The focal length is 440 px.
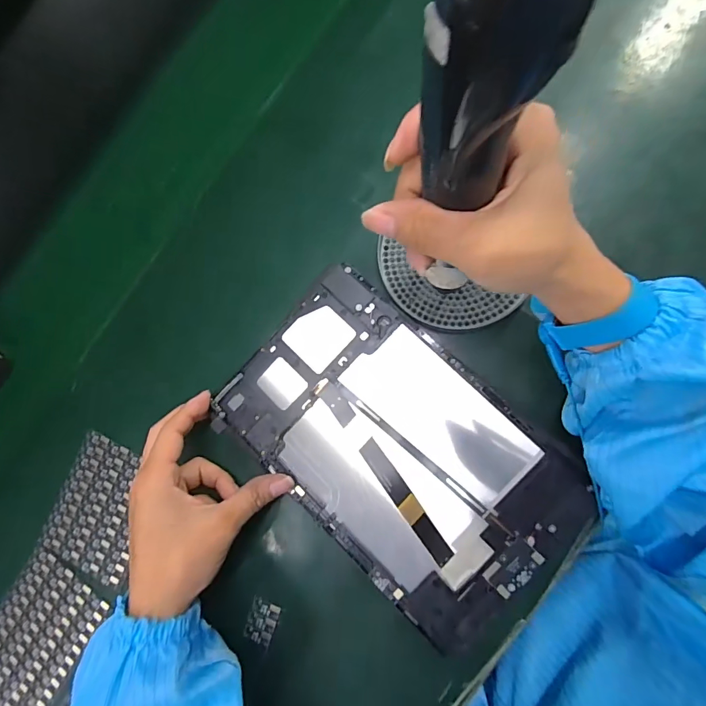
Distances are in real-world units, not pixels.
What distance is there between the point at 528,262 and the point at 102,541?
1.199ft

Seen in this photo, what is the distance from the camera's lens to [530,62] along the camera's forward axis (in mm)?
121

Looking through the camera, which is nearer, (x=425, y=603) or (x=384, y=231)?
(x=384, y=231)

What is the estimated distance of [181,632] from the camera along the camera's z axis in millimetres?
256

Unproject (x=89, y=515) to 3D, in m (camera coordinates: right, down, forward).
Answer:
(-0.209, 0.129, 0.346)

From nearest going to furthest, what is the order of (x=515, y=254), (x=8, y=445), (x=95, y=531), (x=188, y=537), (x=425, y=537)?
1. (x=515, y=254)
2. (x=188, y=537)
3. (x=425, y=537)
4. (x=95, y=531)
5. (x=8, y=445)

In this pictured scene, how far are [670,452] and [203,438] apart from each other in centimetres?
30.5

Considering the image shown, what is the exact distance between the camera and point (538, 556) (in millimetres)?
283

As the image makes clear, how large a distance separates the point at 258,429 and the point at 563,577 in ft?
0.876

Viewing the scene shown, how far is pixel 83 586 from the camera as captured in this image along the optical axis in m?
0.342

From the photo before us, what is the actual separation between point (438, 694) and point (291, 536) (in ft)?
0.480

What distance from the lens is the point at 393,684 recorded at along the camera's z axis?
308 mm

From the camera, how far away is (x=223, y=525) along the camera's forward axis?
27.9cm

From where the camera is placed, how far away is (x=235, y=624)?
0.317m

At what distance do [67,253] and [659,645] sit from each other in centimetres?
51.0

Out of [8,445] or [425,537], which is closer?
[425,537]

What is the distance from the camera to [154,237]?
363 mm

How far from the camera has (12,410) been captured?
1.267ft

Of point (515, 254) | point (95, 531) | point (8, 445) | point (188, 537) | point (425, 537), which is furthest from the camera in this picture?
point (8, 445)

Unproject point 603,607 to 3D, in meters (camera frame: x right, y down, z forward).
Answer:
(0.177, 0.180, 0.308)

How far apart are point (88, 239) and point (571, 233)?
36.5 cm

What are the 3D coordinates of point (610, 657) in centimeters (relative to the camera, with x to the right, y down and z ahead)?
(16.3, 19.2, 27.5)

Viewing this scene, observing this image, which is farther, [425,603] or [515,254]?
[425,603]
